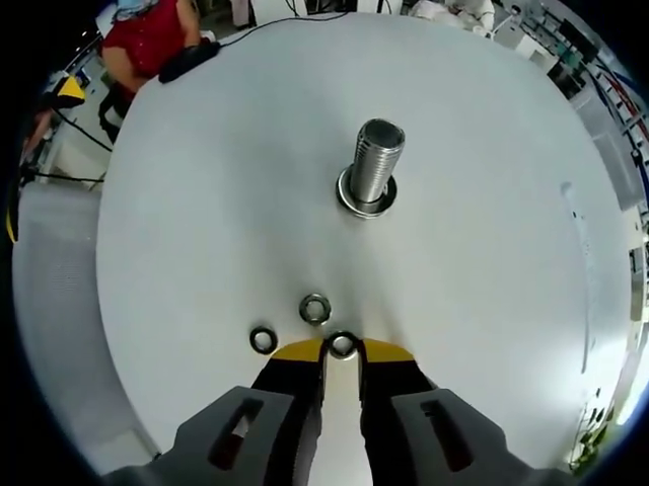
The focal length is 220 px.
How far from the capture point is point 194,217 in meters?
0.141

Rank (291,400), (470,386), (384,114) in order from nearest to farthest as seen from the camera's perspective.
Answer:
(291,400) → (470,386) → (384,114)

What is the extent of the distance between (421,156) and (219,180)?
0.521 feet

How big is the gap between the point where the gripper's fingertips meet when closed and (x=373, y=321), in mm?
27

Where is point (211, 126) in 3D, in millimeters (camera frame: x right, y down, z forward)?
(-115, -116, 157)

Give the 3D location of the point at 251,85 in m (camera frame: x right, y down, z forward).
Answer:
(-0.084, -0.171, 0.167)

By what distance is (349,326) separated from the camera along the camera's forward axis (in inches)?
4.98

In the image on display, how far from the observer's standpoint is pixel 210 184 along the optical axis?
5.71 inches

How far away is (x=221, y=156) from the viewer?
0.150 meters

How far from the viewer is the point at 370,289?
5.14 inches

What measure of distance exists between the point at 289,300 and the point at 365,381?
7.2 cm

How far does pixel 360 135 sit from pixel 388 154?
14 millimetres

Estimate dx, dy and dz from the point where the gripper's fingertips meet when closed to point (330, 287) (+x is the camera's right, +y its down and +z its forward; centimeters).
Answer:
(-0.5, -3.7, 0.6)

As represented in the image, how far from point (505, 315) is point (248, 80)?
0.334 m

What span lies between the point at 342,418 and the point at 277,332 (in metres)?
0.078

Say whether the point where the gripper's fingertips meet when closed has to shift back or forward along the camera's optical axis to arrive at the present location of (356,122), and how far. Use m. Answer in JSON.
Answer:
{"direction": "forward", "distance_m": 0.028}

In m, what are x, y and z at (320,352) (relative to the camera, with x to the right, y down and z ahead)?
(-0.005, 0.048, 0.089)

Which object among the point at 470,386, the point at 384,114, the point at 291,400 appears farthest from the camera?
the point at 384,114

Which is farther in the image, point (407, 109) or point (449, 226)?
point (407, 109)

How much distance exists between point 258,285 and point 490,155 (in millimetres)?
229

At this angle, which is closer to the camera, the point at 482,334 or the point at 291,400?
the point at 291,400

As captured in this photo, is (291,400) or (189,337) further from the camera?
(189,337)

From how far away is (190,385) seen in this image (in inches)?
4.59

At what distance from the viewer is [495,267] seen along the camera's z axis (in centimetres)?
13.2

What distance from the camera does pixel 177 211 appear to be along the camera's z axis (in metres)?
0.142

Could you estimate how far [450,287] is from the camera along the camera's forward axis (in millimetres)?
130

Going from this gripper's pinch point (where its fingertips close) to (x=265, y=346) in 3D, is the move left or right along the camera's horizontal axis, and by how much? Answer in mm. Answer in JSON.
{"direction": "left", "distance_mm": 47}
